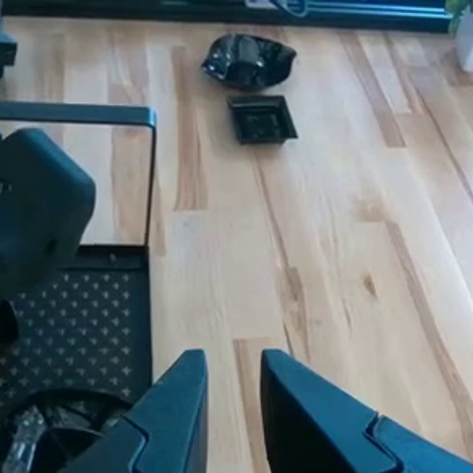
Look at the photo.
**Check whether the width of the square black mini plate at (264, 127) is under 2 cm. Return a boolean.**
False

